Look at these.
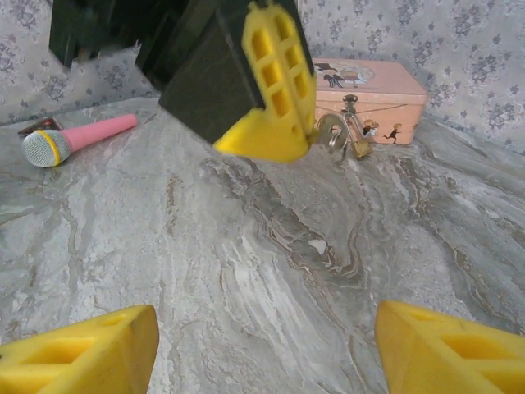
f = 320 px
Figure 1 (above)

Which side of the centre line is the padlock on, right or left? Right.
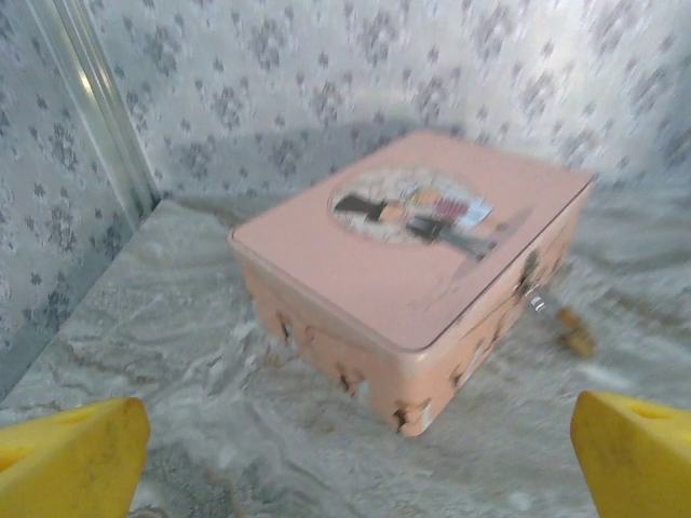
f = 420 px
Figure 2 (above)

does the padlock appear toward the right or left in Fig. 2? Right.
